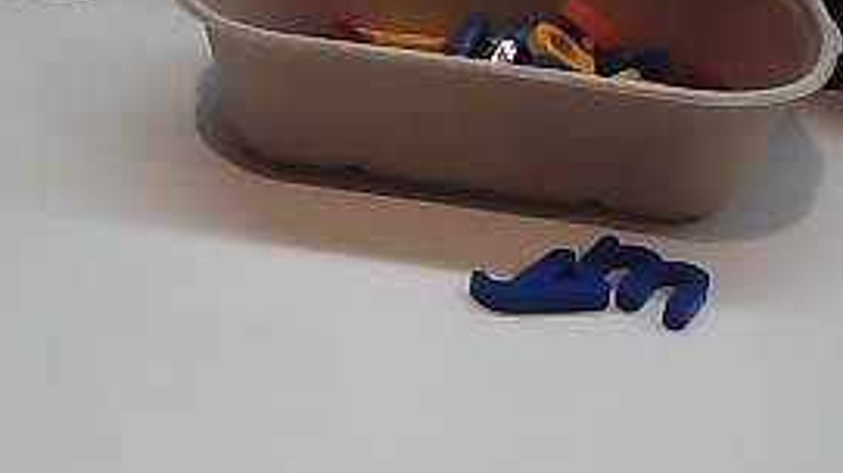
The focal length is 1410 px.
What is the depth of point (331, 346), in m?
0.35
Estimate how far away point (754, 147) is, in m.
0.39
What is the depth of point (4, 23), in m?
0.48
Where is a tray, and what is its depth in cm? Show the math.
Pixel: (508, 79)
Edges: (202, 24), (807, 97)
Apparent size = sqrt((807 - 202)^2 + (97 - 24)^2) = 609 px
Real size: about 16.2 cm
Depth = focal length * real size / apparent size = 1410 * 16.2 / 609 = 37.5 cm
